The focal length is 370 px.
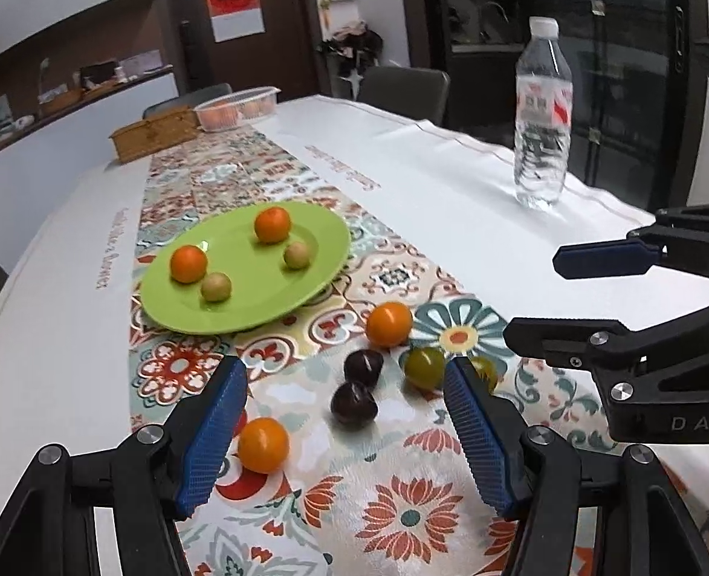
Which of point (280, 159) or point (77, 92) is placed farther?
point (77, 92)

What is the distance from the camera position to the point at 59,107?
52.91 inches

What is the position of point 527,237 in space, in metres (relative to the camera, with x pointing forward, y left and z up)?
(0.354, -0.180, 0.050)

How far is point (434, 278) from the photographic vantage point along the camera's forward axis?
0.32 m

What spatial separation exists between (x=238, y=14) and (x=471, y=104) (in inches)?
63.25

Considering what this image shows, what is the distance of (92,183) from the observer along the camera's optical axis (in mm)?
797

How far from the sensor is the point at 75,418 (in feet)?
0.75

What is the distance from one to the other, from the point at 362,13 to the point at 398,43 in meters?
0.43

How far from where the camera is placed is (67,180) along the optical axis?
1482 mm

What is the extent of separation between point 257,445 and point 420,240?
0.26m

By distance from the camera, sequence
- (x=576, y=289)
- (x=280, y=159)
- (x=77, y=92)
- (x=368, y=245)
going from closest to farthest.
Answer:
(x=576, y=289), (x=368, y=245), (x=280, y=159), (x=77, y=92)

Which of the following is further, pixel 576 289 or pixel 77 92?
pixel 77 92

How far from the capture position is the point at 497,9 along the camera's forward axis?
2.22 m

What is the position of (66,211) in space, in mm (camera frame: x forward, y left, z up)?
(658, 666, 166)

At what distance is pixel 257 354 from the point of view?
0.901ft

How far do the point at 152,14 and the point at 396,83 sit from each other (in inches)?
68.02

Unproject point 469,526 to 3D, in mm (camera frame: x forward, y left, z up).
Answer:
(159, -60, -125)

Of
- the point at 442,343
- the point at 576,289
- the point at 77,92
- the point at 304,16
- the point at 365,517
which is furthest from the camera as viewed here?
the point at 304,16

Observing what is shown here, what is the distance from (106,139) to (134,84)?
0.32 m

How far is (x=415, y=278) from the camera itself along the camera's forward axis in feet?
1.06

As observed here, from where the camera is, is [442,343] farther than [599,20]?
No

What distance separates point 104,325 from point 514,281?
1.315ft

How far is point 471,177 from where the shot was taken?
0.49 m
